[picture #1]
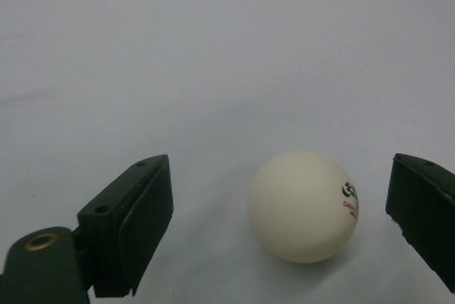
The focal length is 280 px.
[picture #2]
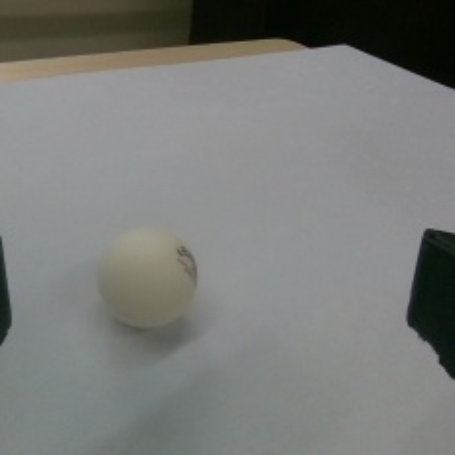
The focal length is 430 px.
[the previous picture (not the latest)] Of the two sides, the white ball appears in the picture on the right.
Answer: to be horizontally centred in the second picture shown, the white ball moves right.
